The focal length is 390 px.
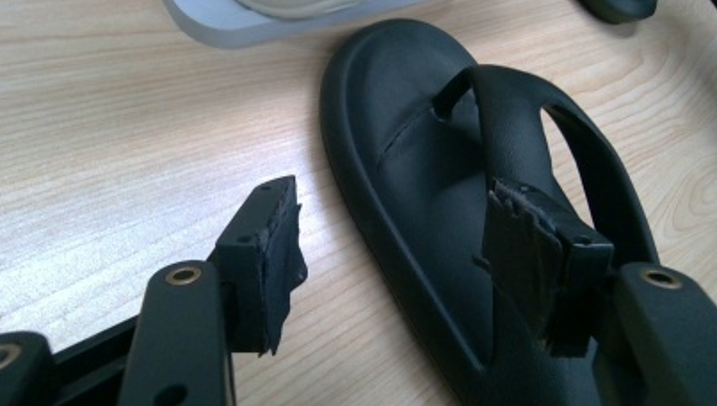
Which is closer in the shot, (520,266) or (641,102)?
(520,266)

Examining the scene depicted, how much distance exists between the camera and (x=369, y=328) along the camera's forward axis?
0.163 meters

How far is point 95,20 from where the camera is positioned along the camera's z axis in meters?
0.163

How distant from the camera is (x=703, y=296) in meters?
0.064

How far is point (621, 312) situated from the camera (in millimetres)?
66

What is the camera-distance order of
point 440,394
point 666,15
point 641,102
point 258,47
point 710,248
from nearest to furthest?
1. point 440,394
2. point 258,47
3. point 710,248
4. point 641,102
5. point 666,15

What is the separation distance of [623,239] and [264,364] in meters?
0.169

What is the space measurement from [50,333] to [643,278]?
0.531 ft

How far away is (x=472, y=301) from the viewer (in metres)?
0.155

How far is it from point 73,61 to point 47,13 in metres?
0.025

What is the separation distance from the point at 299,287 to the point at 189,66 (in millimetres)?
111

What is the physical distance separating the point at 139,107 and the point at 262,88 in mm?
54

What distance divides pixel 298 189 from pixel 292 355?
0.226 feet

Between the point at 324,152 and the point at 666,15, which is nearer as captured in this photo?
the point at 324,152

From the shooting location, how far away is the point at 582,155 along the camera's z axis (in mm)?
181

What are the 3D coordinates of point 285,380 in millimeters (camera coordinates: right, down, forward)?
(-27, 66, 144)

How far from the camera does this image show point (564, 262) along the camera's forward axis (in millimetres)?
74

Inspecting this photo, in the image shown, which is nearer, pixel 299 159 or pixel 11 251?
pixel 11 251

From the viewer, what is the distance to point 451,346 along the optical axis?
15.0cm

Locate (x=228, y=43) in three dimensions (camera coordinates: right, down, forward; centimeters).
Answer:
(-6.2, -7.6, 18.2)

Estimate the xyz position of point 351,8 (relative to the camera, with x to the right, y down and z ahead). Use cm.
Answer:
(-0.4, -10.9, 21.3)

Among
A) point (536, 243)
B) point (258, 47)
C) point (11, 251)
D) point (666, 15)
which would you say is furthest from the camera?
point (666, 15)

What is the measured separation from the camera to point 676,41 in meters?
0.369
